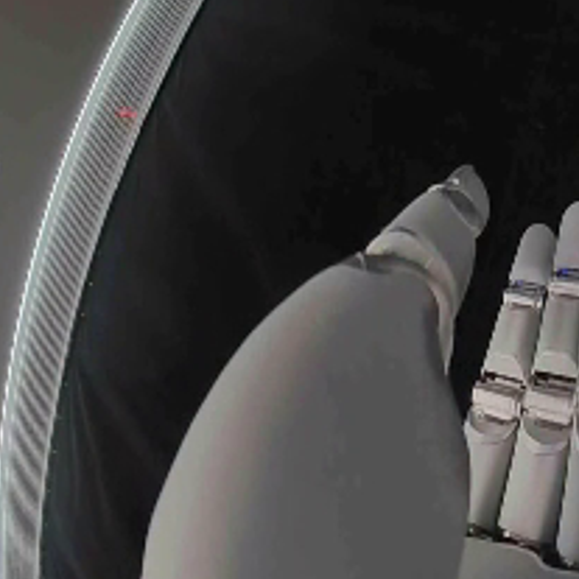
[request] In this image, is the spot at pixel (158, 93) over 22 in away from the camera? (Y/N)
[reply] Y
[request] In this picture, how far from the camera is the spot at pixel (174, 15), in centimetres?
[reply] I'd say 125.8 cm.
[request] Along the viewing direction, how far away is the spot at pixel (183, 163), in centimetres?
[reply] Around 101.6 cm.
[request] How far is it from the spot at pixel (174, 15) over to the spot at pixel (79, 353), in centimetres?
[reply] Roughly 94.8 cm in a straight line.
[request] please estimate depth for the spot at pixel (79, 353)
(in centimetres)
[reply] Approximately 118.4 cm.
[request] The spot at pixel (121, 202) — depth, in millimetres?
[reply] Depth: 1219 mm.
